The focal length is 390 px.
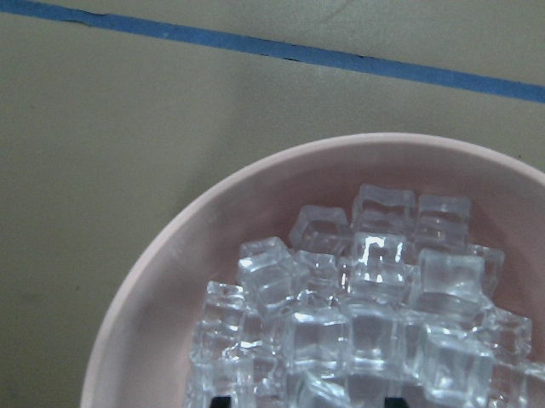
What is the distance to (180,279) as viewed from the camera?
0.158 metres

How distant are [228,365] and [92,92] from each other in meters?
0.178

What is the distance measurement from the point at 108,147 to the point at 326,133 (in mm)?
130

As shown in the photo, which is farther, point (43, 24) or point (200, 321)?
point (43, 24)

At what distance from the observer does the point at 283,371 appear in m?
0.166

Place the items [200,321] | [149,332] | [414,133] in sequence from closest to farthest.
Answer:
[149,332] < [200,321] < [414,133]

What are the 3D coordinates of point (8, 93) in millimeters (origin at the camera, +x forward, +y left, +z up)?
(240, 163, 67)

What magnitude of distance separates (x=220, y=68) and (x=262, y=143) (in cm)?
5.2

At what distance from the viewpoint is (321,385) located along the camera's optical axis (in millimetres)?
160

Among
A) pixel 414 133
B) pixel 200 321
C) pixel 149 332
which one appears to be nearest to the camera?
pixel 149 332

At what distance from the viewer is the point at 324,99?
0.765 ft

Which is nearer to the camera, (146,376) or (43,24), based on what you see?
(146,376)

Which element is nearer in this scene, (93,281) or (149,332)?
(149,332)

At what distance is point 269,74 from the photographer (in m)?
0.235

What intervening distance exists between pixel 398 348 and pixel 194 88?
0.179 metres

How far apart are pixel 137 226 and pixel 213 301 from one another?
0.265ft

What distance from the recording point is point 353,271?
16.7 centimetres

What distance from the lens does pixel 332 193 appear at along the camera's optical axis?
0.560 ft

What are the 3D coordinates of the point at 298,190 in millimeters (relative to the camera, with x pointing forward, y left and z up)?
(162, -10, 5)

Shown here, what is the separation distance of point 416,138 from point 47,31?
234 millimetres

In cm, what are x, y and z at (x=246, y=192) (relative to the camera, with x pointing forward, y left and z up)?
(14.1, 1.0, 0.4)

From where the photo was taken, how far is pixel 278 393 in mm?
165

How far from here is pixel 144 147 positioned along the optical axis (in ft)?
0.772
